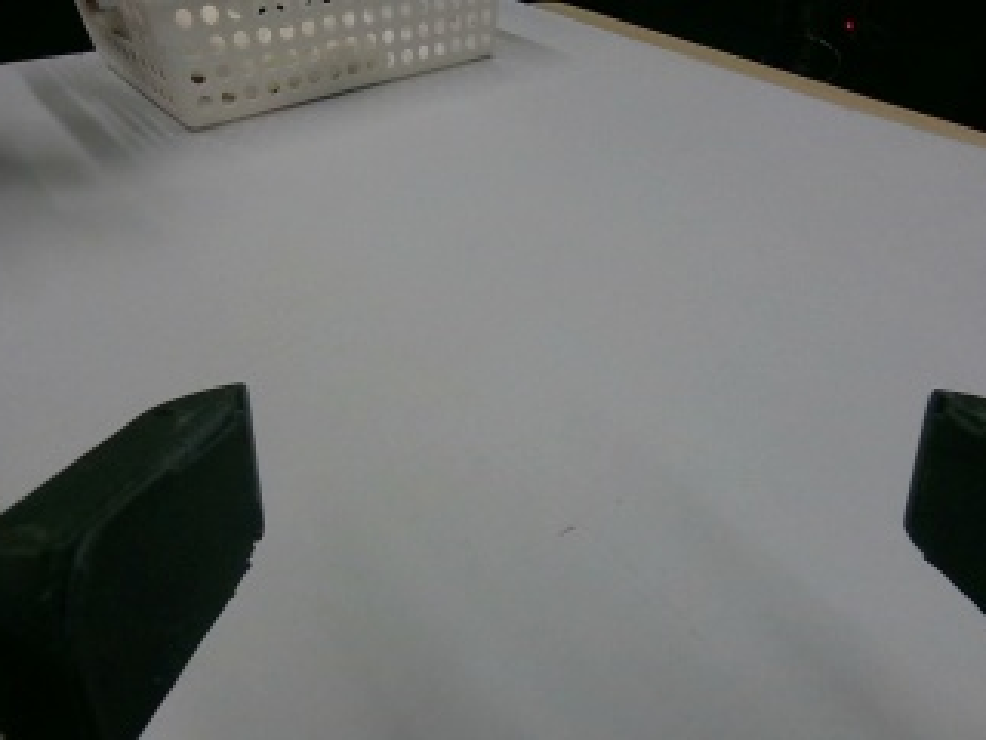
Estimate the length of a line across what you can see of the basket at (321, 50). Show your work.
True size ≈ 24.0 cm
Edge pixels: (106, 64), (463, 64)
Size in pixels = 463 - 106 = 357 px
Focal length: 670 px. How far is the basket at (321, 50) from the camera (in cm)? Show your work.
Depth = focal length * true size / size in pixels = 670 * 24.0 / 357 = 45.0 cm
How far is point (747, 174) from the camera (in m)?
0.366
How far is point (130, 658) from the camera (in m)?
0.062
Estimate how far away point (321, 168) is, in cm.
35.8
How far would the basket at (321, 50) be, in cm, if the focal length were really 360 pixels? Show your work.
Depth = focal length * true size / size in pixels = 360 * 24.0 / 357 = 24.2 cm
